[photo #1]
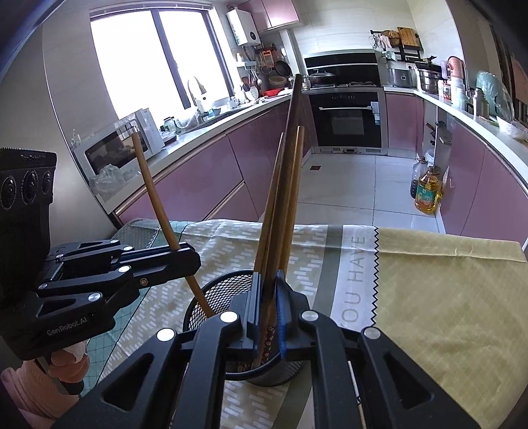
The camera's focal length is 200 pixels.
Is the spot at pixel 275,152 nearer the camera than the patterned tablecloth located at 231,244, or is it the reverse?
patterned tablecloth located at 231,244

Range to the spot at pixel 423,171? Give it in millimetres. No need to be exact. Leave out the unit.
1127

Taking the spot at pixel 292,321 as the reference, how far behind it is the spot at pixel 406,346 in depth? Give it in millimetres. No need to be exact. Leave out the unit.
66

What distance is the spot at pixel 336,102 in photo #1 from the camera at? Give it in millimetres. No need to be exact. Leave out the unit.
1724

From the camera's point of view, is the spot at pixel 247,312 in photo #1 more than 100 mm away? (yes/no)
no

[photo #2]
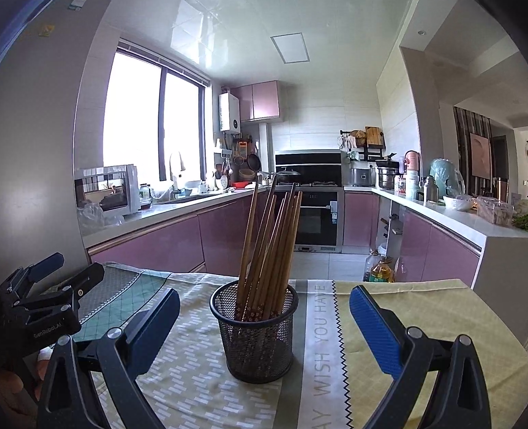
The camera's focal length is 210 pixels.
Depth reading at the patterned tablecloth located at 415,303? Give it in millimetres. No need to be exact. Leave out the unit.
271

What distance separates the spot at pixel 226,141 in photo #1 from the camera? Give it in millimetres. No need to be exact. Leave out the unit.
1031

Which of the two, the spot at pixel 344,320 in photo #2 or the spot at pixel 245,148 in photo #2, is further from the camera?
spot at pixel 245,148 in photo #2

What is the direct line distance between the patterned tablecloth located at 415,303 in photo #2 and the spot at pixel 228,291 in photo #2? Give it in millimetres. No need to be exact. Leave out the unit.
318

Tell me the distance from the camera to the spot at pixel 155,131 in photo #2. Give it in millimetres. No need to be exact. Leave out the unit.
1637

